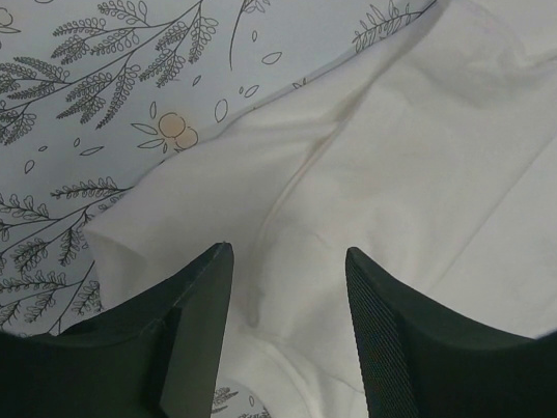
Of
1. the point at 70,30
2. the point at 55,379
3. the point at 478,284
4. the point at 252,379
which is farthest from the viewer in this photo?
the point at 478,284

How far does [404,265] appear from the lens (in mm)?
222

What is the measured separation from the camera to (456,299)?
0.242 meters

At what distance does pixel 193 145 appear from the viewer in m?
0.174

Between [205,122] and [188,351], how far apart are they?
4.18 inches

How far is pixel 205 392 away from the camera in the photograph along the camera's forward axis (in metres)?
0.110

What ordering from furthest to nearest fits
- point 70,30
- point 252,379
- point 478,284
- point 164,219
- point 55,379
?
point 478,284 > point 252,379 > point 164,219 > point 70,30 > point 55,379

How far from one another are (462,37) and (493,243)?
0.118 meters

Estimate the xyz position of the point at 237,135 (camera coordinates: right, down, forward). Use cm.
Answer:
(-1.8, -3.2, 17.5)

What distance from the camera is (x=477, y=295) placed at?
24.5 centimetres

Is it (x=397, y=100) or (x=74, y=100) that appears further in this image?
(x=397, y=100)

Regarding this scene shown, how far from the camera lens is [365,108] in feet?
0.615

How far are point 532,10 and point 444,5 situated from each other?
51 mm

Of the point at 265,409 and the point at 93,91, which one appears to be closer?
the point at 93,91

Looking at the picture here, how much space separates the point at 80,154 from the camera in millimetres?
164

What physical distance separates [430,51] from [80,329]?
7.17 inches

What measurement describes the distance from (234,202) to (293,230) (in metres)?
0.032

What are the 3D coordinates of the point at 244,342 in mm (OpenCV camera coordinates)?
(-18, 69, 211)

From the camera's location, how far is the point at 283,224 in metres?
0.195

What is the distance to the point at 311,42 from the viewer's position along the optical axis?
0.175m

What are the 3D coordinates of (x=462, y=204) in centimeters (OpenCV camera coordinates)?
(10.1, -0.2, 21.9)

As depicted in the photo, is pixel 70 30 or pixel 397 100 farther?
pixel 397 100

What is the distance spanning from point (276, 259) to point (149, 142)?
0.080m
